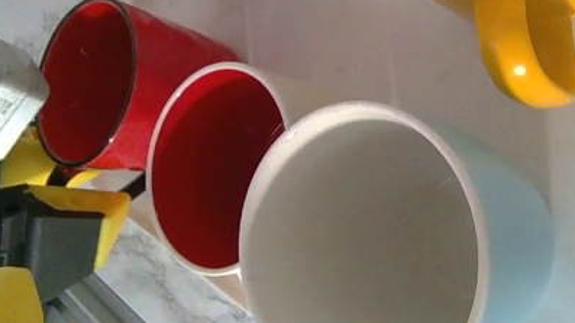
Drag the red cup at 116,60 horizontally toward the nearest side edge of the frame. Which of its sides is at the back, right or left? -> right
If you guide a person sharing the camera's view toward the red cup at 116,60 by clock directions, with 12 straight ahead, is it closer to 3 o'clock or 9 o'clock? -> 9 o'clock
